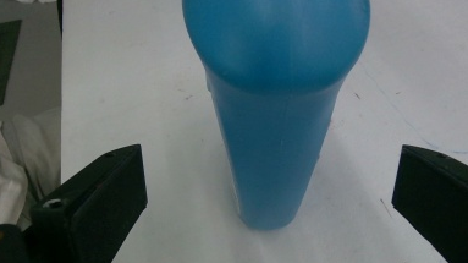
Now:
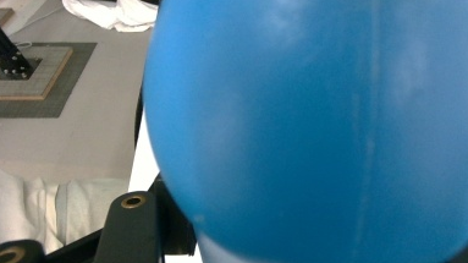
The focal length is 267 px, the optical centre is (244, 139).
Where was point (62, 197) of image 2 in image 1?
[9, 128]
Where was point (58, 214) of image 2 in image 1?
[8, 142]
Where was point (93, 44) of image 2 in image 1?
[17, 22]
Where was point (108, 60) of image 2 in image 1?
[40, 35]
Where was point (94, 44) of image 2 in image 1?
[19, 22]
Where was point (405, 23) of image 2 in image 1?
out of view
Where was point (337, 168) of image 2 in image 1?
out of view
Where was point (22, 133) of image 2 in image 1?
out of view
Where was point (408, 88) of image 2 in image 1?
out of view
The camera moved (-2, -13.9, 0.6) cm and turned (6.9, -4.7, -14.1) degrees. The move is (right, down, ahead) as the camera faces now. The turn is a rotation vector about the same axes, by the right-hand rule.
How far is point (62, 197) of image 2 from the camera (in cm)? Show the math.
Match in image 1: (9, 128)
Lens distortion: small
With the camera's turn undone = (9, 128) rotated by (-6.9, 4.7, 14.1) degrees = (52, 109)
Shift in y = 109 - 197 = -88 px
Pixels from centre = 109 - 139 = -30 px
Depth = (focal length * move down - pixels from centre * move ahead) / shift = (267 * (-13.9) - (-30) * 0.6) / (-88) = (-3711.3 - (-18)) / (-88) = -3693.3 / (-88) = 42.0 cm
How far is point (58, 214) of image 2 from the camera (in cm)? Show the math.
Match in image 1: (8, 142)
Lens distortion: small
With the camera's turn undone = (8, 142) rotated by (-6.9, 4.7, 14.1) degrees = (47, 121)
Shift in y = 121 - 214 = -93 px
Pixels from centre = 121 - 139 = -18 px
Depth = (focal length * move down - pixels from centre * move ahead) / shift = (267 * (-13.9) - (-18) * 0.6) / (-93) = (-3711.3 - (-10.8)) / (-93) = -3700.5 / (-93) = 39.8 cm
